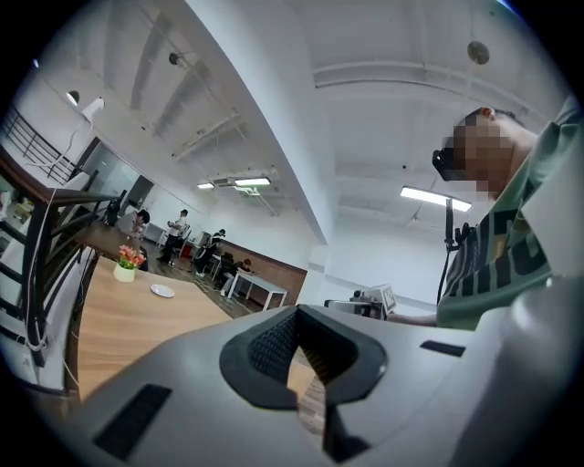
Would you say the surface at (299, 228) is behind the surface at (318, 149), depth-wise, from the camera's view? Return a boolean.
True
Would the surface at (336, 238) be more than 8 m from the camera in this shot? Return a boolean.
False
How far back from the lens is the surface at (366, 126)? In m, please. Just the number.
1.58
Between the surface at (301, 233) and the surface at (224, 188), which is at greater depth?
surface at (224, 188)
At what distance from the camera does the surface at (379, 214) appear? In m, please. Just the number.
2.81
